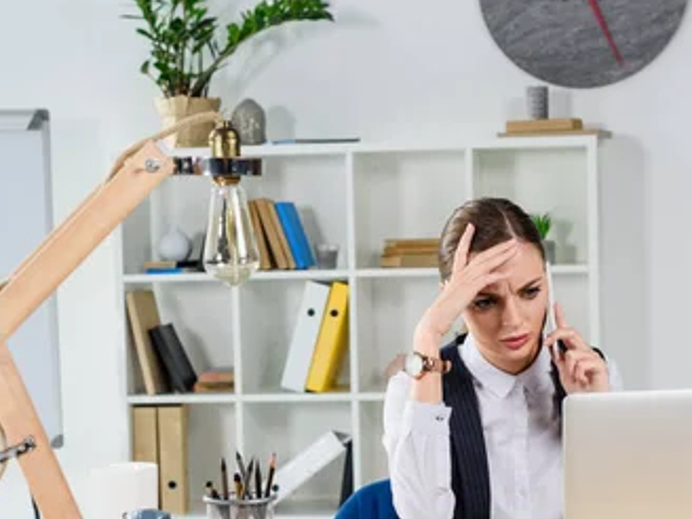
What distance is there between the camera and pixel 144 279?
4.63m

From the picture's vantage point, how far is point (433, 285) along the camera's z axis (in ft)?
15.5

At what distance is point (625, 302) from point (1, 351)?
9.80ft

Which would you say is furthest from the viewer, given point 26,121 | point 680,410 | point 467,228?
point 26,121

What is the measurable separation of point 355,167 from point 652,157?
92 centimetres

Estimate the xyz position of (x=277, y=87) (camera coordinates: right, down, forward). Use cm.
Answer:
(-22, -54, 479)

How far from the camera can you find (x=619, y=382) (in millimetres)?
2838

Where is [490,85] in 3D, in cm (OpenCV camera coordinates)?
(45, -54, 470)

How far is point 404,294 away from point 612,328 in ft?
2.17

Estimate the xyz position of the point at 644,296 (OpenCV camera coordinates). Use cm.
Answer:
(93, 11, 466)

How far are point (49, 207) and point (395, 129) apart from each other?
1.09 metres

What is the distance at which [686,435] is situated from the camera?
204 centimetres

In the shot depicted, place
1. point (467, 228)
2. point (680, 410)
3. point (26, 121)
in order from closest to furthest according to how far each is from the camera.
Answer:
point (680, 410)
point (467, 228)
point (26, 121)

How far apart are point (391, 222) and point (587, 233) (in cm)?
61

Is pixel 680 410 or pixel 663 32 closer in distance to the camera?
pixel 680 410

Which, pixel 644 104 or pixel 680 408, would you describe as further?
pixel 644 104

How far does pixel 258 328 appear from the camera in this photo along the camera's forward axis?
476 cm

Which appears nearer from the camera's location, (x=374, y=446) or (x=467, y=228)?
(x=467, y=228)

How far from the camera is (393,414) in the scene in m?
2.74

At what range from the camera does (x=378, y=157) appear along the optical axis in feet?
15.4

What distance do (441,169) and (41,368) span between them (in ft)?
4.49

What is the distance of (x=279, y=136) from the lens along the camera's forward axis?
188 inches

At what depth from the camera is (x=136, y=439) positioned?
4646mm
